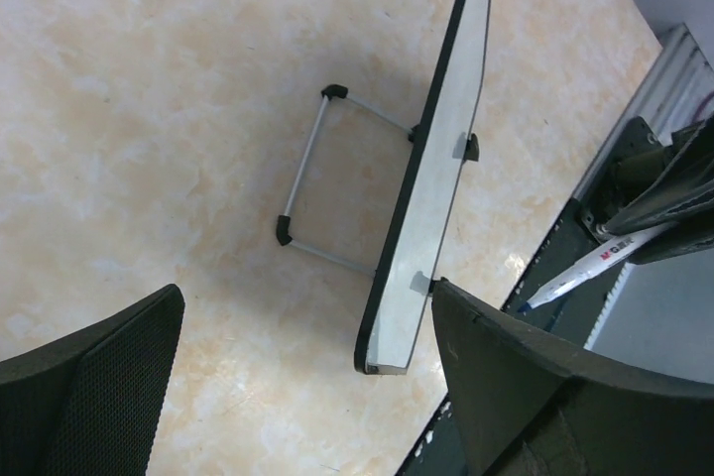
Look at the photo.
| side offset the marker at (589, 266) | Right: 0.133 m |
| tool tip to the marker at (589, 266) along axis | 0.038 m |
